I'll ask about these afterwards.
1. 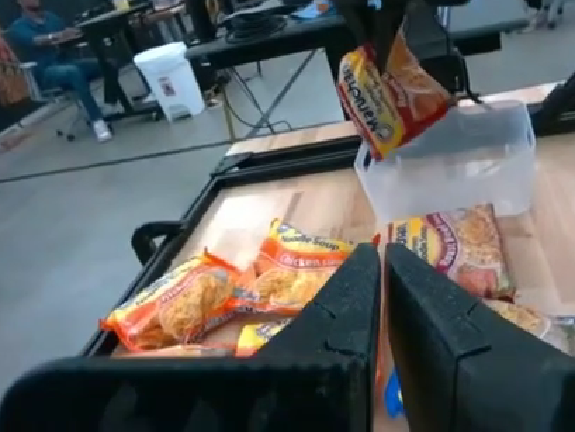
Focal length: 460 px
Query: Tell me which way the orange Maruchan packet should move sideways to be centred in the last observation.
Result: Left
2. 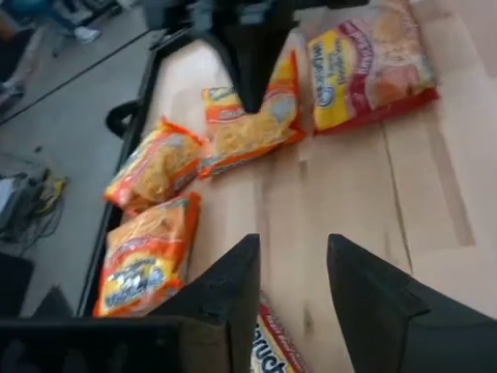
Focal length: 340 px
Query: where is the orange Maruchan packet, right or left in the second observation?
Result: Left
